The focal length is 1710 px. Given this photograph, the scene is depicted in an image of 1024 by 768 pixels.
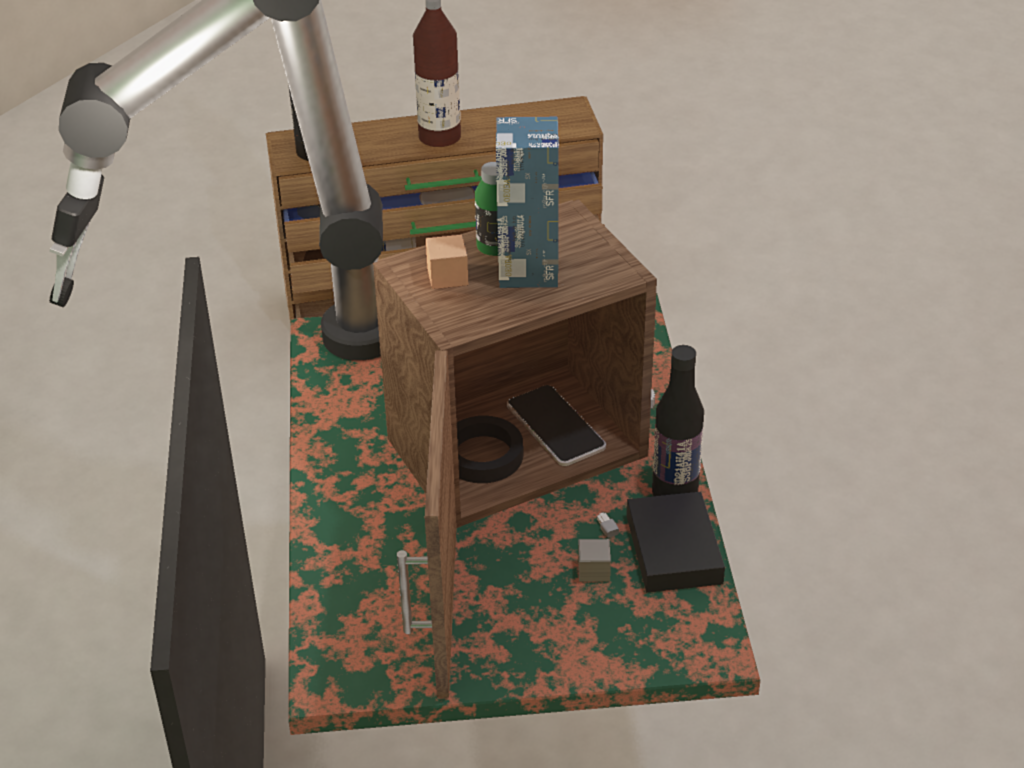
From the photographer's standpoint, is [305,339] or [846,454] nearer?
[305,339]

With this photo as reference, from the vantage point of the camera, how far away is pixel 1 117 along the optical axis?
4400 millimetres

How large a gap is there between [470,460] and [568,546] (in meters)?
0.18

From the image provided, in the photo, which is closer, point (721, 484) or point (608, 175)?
point (721, 484)

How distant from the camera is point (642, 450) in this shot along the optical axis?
225.3 cm

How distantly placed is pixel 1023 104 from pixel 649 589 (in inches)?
107.92

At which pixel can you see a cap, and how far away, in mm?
(63, 293), 2358 mm

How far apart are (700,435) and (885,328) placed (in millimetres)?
1660

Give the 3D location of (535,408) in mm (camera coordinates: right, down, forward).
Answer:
(32, 33, 2309)

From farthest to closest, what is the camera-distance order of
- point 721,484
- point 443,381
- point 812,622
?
point 721,484 → point 812,622 → point 443,381

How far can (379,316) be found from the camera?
2157mm

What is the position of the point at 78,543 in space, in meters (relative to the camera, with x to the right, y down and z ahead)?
(-0.816, 0.300, 3.220)

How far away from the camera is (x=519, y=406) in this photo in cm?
231.2

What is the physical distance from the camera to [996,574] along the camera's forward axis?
3.12 m

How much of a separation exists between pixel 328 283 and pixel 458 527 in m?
1.44

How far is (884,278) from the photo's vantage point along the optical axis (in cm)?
381.6

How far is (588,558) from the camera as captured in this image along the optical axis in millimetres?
2072

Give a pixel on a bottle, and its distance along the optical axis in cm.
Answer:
(678, 429), 210.6 cm

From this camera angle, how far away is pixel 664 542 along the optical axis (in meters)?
2.10
